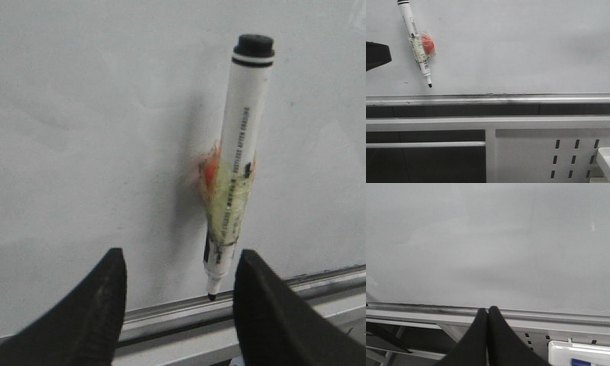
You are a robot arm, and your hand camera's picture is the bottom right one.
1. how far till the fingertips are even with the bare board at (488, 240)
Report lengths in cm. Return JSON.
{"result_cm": 10.2}
